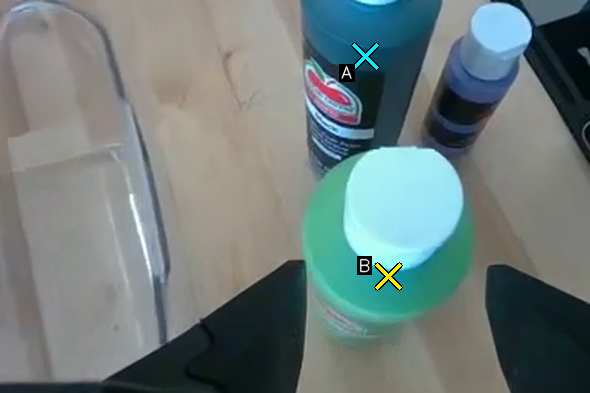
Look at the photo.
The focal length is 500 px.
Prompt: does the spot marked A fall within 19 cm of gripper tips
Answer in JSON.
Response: {"answer": true}

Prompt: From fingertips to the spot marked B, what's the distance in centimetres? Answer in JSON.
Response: {"answer_cm": 2.0}

